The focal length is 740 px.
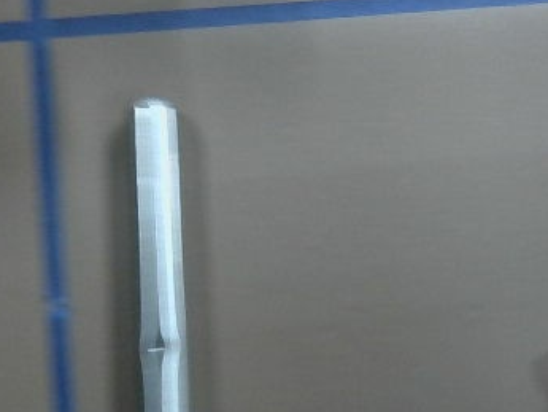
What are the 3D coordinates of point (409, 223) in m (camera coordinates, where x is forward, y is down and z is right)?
(0.371, 0.009, 0.068)

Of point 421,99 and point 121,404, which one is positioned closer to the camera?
point 121,404

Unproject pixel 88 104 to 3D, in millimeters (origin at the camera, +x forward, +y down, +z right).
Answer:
(364, -49, -90)

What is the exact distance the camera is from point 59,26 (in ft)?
1.200

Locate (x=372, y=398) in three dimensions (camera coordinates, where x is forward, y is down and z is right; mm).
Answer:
(363, 95, 49)

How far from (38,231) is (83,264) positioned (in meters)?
0.027

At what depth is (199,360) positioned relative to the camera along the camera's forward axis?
0.358 metres

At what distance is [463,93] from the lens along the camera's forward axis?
379 mm

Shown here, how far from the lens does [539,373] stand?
0.371m

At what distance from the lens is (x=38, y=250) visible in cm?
35.6

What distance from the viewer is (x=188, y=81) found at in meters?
0.368

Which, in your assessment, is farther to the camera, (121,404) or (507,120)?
(507,120)

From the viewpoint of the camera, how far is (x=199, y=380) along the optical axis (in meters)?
0.357

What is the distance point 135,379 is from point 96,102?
13.6 centimetres

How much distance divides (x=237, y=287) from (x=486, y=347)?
0.130 metres

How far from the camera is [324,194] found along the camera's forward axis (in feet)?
1.211

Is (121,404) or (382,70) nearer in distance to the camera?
(121,404)

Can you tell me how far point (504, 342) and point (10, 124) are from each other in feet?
0.875

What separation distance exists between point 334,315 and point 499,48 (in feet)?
0.531

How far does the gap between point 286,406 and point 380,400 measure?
47 millimetres

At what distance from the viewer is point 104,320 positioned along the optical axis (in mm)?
356
